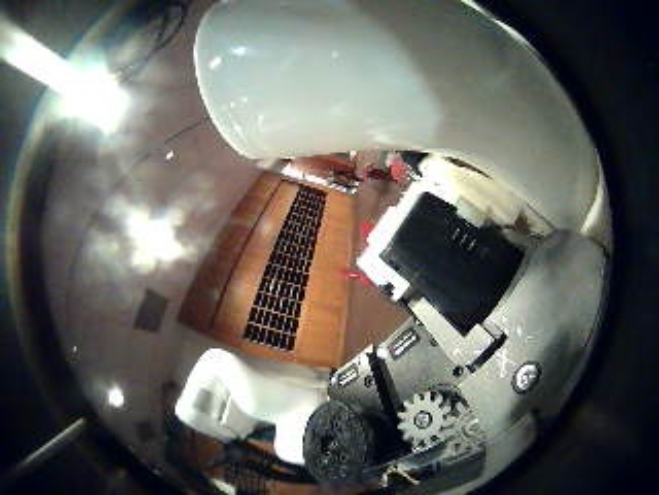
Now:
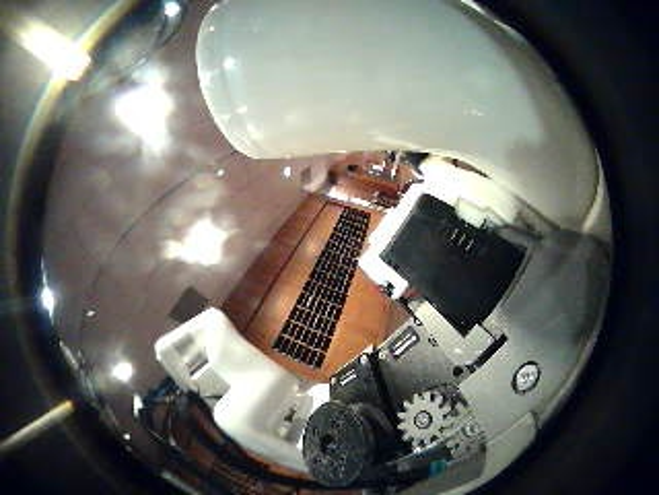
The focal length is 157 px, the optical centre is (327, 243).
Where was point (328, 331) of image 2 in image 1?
[294, 313]
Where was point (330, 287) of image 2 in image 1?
[291, 269]
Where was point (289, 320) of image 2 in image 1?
[254, 307]
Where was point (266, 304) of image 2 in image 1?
[228, 293]
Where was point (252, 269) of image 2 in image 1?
[208, 258]
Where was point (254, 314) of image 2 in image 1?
[217, 306]
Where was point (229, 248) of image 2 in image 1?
[186, 240]
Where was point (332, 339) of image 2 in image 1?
[299, 320]
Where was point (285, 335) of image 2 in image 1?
[252, 322]
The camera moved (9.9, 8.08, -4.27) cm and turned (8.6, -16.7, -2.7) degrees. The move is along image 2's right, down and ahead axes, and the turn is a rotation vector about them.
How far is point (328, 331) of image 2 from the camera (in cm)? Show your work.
In image 1: (294, 313)
Lens distortion: too large to triangulate
Estimated depth: about 269.3 cm
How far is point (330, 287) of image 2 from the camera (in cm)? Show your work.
In image 1: (291, 269)
Lens distortion: small
With the camera's turn undone = (291, 269) rotated by (-8.6, 16.7, 2.7) degrees = (335, 293)
Shift in y = 293 - 287 = 6 px, too small to triangulate
Estimated depth: about 319.0 cm
